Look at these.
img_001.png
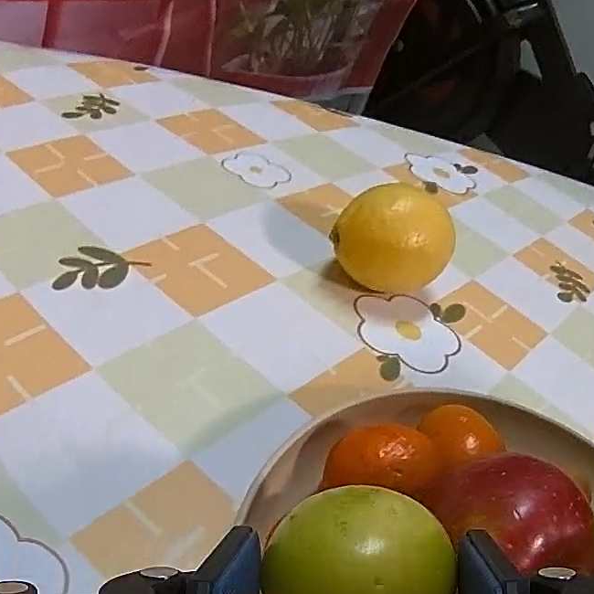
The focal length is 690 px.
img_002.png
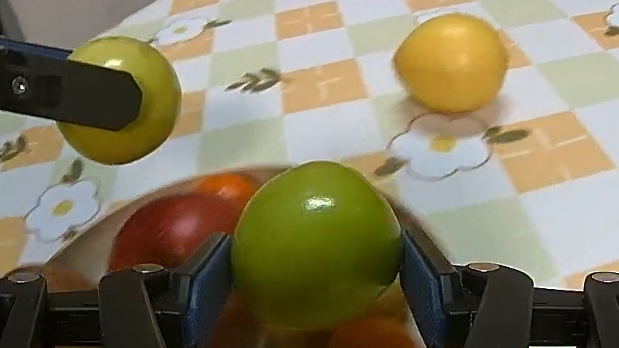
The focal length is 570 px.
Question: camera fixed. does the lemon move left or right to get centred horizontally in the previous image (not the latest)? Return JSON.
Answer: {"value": "left"}

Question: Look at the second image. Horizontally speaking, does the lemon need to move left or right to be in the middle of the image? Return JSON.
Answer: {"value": "left"}

